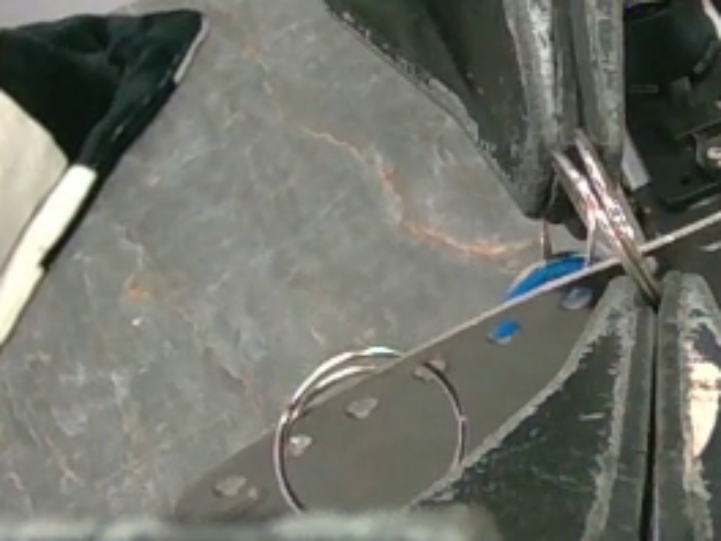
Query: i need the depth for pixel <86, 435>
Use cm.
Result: Estimated at 65.6 cm.
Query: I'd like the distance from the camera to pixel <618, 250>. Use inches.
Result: It's roughly 6.0 in from the lens.
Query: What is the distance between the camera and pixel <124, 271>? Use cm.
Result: Its depth is about 71.3 cm.
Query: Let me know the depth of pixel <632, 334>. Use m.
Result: Roughly 0.123 m.
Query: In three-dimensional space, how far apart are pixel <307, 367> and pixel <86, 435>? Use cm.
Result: Approximately 11.8 cm.
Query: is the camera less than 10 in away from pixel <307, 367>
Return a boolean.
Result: false
